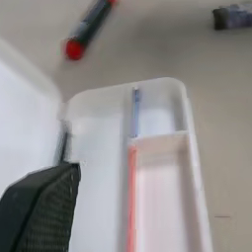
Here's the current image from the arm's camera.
How far into the scene is the red marker at x=90, y=23, counting from the camera? Answer in metres. Round it.
Answer:
about 0.38 m
For this photo, is the spot at x=32, y=208 or the spot at x=187, y=235 closer to the camera?
Answer:
the spot at x=32, y=208
Guess how far the open pencil case at x=158, y=240 is from the lens. Answer in metres. Round it.
Answer:
about 0.19 m
Say how far the open pencil case at x=158, y=240 is from the red marker at x=90, y=23. Answer in metres. Round it.
Answer:
about 0.25 m
The spot at x=93, y=3 — depth? Answer in metres. Round it.
Answer:
about 0.43 m
For the spot at x=231, y=218 and the spot at x=139, y=87, whose distance to the camera is larger?
Answer:
the spot at x=139, y=87
Straight-line distance, the spot at x=231, y=218 to the spot at x=87, y=106? Answer in metres. Round it.
Answer:
about 0.14 m
So how far away from us is the spot at x=87, y=106 in this picture? Answer in metres. Round it.
Answer:
about 0.29 m
